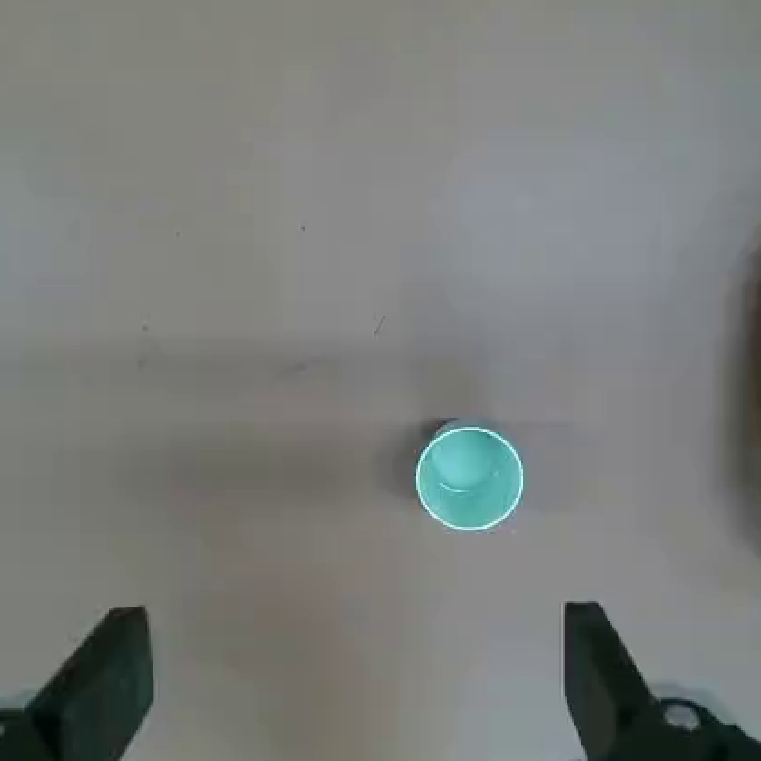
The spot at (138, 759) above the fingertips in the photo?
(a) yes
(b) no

(b)

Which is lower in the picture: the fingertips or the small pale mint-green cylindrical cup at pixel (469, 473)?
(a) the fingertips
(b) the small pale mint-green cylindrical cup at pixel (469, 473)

(a)

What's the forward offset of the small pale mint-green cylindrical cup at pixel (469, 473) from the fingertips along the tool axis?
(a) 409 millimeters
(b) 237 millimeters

(a)

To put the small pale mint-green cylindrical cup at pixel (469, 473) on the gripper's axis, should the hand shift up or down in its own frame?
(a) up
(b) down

(b)

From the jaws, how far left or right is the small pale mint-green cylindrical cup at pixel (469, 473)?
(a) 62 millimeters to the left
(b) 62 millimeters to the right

(b)

